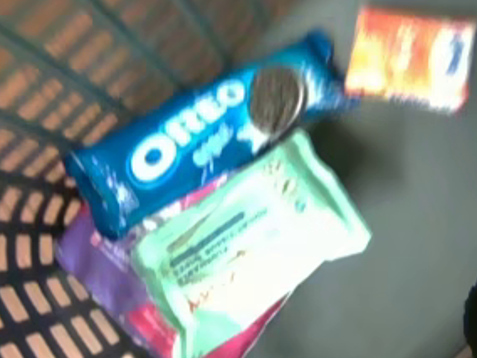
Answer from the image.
The true length of the mint-green packet at [235, 252], not its pixel size, is 122 mm.
Looking at the blue Oreo pack and the mint-green packet at [235, 252], the camera sits closer to the mint-green packet.
Width-wise, the mint-green packet at [235, 252] comes in at 68 mm.
The orange packet at [410, 57] measures 72 mm across.
